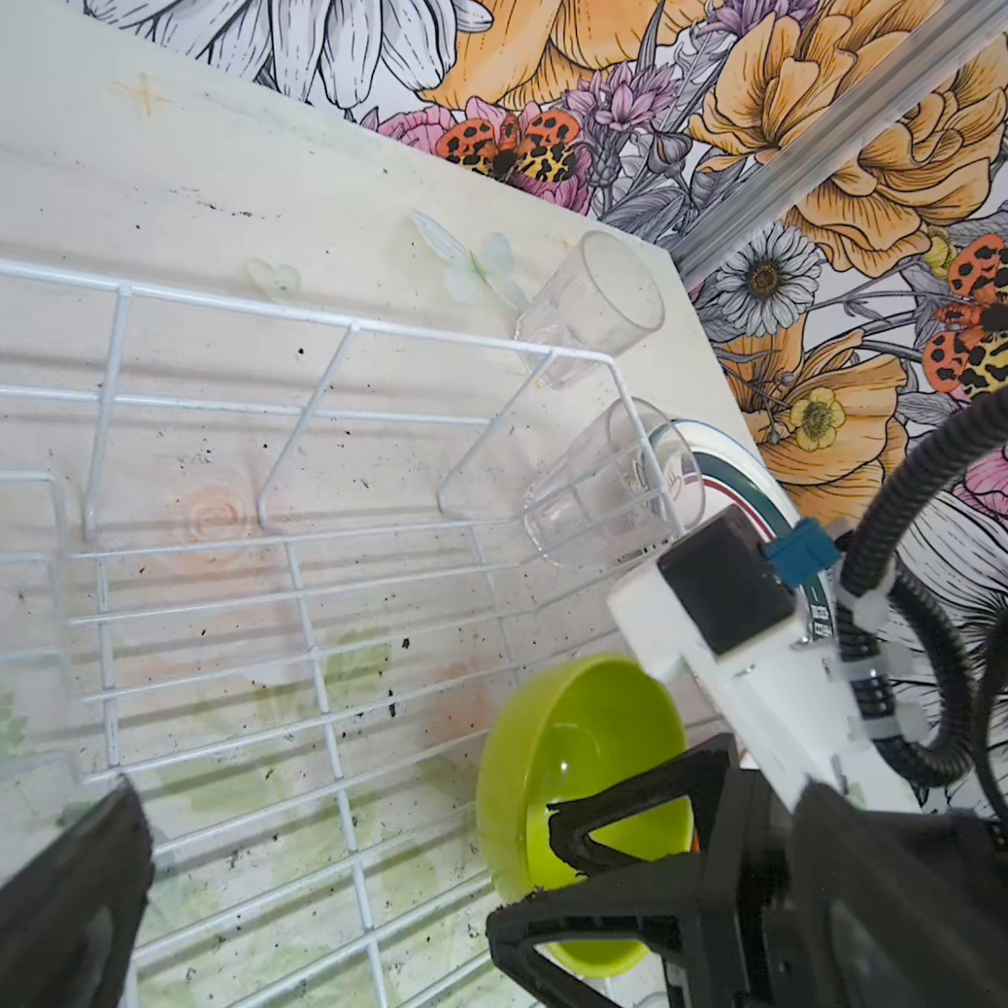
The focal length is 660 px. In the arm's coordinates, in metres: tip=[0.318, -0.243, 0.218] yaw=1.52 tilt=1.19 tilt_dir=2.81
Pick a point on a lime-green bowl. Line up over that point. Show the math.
Lime-green bowl: pixel (590, 725)
Going straight down, the gripper lands at: (133, 920)
Gap right in the image ≈ 0.168 m
Gap up in the image ≈ 0.071 m
Image right, in the arm's axes = (cos(yaw), sin(yaw)) = (cos(1.52), sin(1.52)) = (0.051, 0.999)
Image up, in the arm's axes = (-sin(yaw), cos(yaw)) = (-0.999, 0.051)
Move = gap right × image right + gap up × image up = 0.168 × (0.051, 0.999) + 0.071 × (-0.999, 0.051) = (-0.062, 0.171) m
Target = tip + move = (0.318, -0.243) + (-0.062, 0.171) = (0.256, -0.072) m
Length of the move = √((-0.062)² + 0.171²) = 0.182 m
Lined up to begin with (within 0.02 m)? 0.182 ≥ 0.02, so no
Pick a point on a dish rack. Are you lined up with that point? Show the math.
Dish rack: pixel (2, 531)
Going straight down, the gripper lands at: (133, 920)
Gap right in the image ≈ -0.082 m
Gap up in the image ≈ 0.117 m
Image right, in the arm's axes = (cos(yaw), sin(yaw)) = (cos(1.52), sin(1.52)) = (0.051, 0.999)
Image up, in the arm's axes = (-sin(yaw), cos(yaw)) = (-0.999, 0.051)
Move = gap right × image right + gap up × image up = -0.082 × (0.051, 0.999) + 0.117 × (-0.999, 0.051) = (-0.121, -0.076) m
Target = tip + move = (0.318, -0.243) + (-0.121, -0.076) = (0.197, -0.319) m
Length of the move = √((-0.121)² + (-0.076)²) = 0.143 m
Lined up (within 0.02 m)? 0.143 ≥ 0.02, so no
